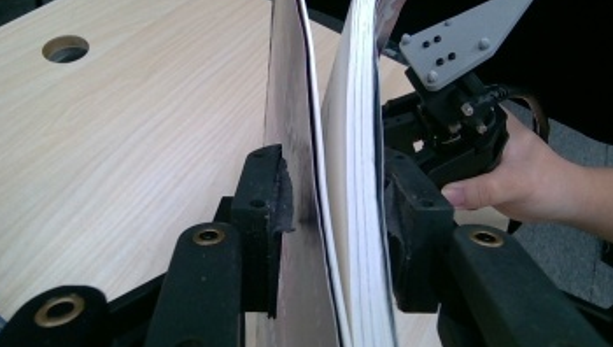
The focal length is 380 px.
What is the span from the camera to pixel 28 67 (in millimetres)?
403

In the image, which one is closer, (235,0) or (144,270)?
(144,270)

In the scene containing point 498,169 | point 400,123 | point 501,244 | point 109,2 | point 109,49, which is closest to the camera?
point 501,244

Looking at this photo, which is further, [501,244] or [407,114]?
[407,114]

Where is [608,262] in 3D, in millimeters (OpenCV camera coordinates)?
(888, 260, 1150)

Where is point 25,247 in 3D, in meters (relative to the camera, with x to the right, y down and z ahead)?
(-0.228, 0.061, 0.301)

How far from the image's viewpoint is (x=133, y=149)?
1.207 ft

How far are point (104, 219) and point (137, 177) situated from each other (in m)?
0.048

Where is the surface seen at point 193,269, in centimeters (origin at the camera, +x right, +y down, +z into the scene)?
(-1.9, 1.6, 6.3)

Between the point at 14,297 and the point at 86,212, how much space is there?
0.259 ft

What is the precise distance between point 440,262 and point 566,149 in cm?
156.1

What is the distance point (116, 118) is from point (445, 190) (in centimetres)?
32.4

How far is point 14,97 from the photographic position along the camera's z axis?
379 millimetres

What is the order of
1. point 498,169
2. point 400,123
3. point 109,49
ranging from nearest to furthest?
point 498,169, point 400,123, point 109,49

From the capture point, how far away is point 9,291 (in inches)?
11.11

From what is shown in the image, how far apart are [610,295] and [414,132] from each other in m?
1.209

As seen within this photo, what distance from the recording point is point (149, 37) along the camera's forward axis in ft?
1.504

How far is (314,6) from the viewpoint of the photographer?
4.662 ft

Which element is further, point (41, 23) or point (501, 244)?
point (41, 23)

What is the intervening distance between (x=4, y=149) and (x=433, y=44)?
0.384 meters

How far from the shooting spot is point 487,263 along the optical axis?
65 mm

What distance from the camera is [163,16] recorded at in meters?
0.485

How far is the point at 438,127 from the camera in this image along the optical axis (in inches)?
10.28
